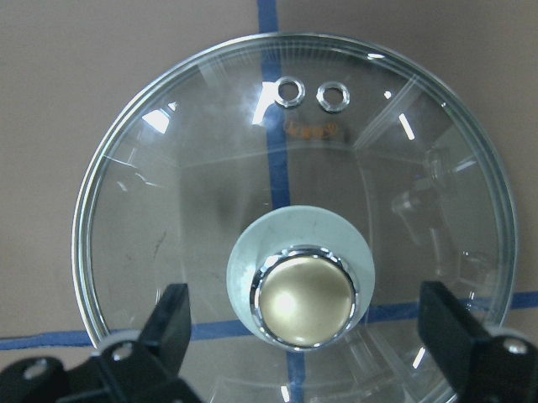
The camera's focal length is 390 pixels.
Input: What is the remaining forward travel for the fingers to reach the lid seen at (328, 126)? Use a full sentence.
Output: Looking down the gripper's axis, the fingertips are behind the lid seen at (328, 126) by 6.4 centimeters.
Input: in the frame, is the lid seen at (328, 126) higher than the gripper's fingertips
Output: Yes.
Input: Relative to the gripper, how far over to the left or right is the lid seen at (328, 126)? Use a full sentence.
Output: The side offset from the fingertips to the lid seen at (328, 126) works out to 1.5 centimeters right.
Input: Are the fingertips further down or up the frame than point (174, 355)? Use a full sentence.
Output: In the frame, the fingertips appear further up.
